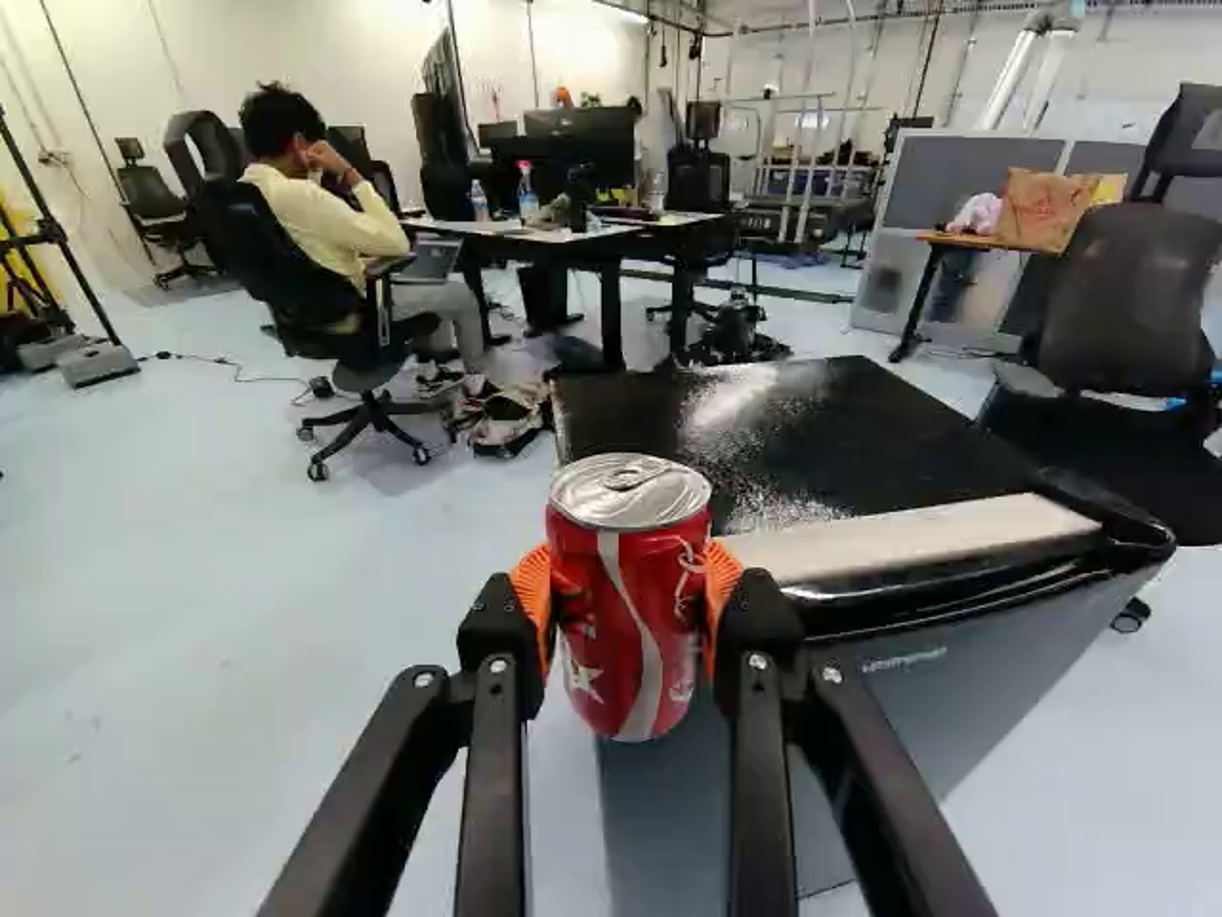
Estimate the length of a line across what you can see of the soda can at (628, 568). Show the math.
Actual span ≈ 11.2 cm
Endpoints: (628, 453), (628, 740)
Apparent span = 740 - 453 = 287 px
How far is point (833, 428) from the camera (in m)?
0.50
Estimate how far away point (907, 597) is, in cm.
32.8
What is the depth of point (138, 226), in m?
4.28
